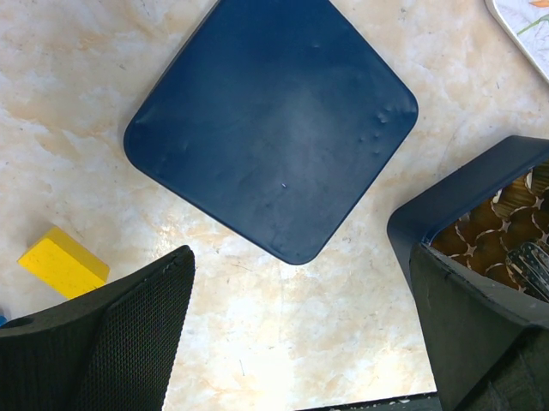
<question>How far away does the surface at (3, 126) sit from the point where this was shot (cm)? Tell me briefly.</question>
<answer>From the viewpoint of this photo, the surface at (3, 126) is 25.2 centimeters away.</answer>
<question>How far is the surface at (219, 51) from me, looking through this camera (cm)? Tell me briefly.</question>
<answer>The depth of the surface at (219, 51) is 26.5 centimeters.</answer>
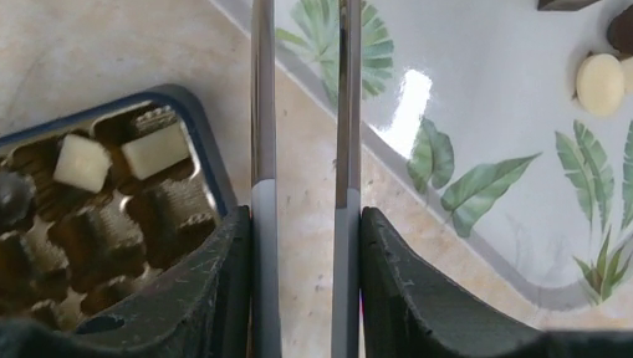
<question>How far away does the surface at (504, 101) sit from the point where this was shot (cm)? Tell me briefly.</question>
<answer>From the viewpoint of this photo, the surface at (504, 101) is 33.0 centimeters away.</answer>
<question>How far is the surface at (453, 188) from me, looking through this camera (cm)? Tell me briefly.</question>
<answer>The depth of the surface at (453, 188) is 34.2 centimeters.</answer>
